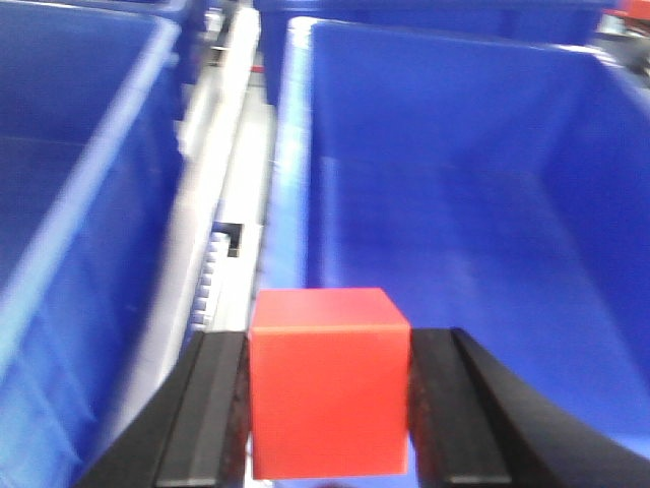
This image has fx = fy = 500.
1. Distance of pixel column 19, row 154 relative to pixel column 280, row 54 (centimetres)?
roughly 32.6 cm
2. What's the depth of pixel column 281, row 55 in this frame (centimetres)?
I'd say 64.3 cm.
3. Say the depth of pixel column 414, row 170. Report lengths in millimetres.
Roughly 640 mm from the viewpoint.
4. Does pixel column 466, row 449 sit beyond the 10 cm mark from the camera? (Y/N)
N
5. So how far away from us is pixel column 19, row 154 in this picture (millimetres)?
It's 567 mm away.
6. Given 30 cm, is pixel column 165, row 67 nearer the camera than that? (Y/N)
N
